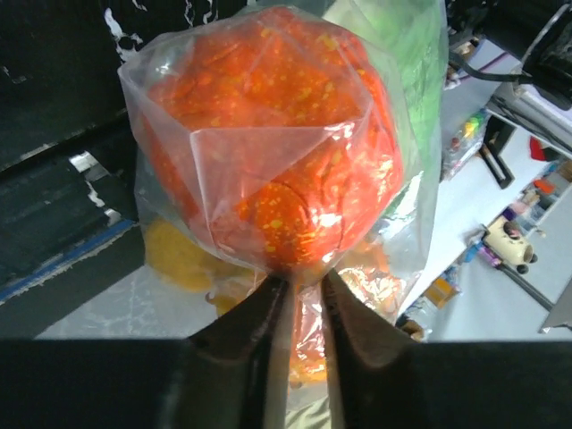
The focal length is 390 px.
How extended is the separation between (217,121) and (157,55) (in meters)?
0.025

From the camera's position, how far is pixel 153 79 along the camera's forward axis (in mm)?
100

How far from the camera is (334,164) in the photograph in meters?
0.098

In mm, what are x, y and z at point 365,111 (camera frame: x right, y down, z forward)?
(21, -27, 99)

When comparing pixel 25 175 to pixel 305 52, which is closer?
pixel 305 52

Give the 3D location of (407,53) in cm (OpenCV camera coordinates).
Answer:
(5.7, -7.5, 17.7)

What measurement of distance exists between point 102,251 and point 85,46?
13.1cm

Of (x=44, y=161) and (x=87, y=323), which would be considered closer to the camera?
(x=44, y=161)

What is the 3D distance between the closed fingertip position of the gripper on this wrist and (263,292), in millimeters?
46

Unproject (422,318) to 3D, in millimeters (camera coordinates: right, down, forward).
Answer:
(844, 643, 2324)

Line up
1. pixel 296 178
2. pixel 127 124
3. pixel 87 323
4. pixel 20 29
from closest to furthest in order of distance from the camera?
pixel 296 178, pixel 20 29, pixel 127 124, pixel 87 323

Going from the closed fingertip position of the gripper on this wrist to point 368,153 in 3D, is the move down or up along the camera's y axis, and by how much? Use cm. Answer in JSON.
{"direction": "up", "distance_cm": 3.7}

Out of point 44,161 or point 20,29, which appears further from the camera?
point 44,161

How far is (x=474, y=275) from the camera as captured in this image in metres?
2.547

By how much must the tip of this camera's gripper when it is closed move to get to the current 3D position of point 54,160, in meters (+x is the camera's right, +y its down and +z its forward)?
(-0.110, -0.044, 0.028)

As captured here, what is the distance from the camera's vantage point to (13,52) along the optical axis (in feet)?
0.440

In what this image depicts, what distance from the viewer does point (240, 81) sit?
99 mm

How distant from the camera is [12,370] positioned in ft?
0.109

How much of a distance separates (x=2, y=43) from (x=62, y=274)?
5.49 inches

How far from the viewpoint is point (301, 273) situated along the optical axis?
0.367 ft

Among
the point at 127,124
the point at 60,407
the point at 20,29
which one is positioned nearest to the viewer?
the point at 60,407

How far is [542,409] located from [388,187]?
8.7 centimetres

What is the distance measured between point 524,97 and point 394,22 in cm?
60.9

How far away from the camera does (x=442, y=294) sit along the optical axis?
238.2cm

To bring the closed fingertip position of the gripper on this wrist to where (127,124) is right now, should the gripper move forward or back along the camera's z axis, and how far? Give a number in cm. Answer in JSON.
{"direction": "forward", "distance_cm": 3.9}

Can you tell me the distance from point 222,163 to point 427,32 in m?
0.146

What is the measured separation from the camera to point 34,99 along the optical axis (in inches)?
5.88
